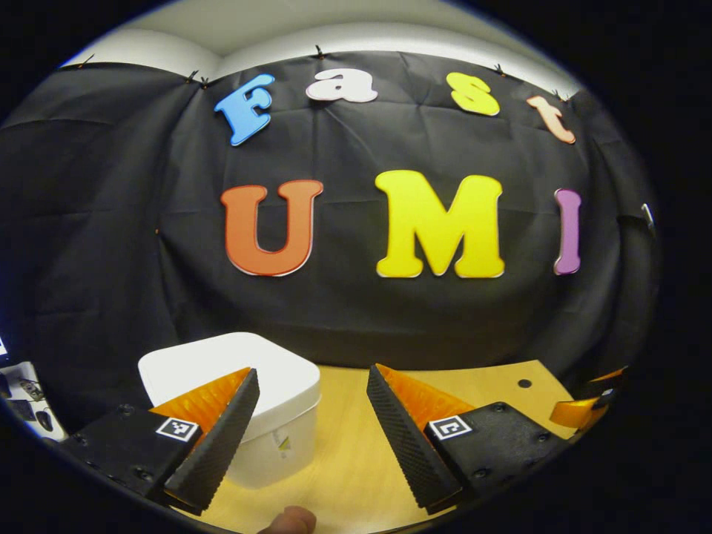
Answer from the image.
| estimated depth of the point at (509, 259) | 54.2 cm |
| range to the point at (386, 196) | 57.4 cm |
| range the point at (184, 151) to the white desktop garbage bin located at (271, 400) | 91.2 cm |
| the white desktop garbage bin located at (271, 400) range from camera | 18.7 cm |
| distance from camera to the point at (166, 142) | 55.4 cm |
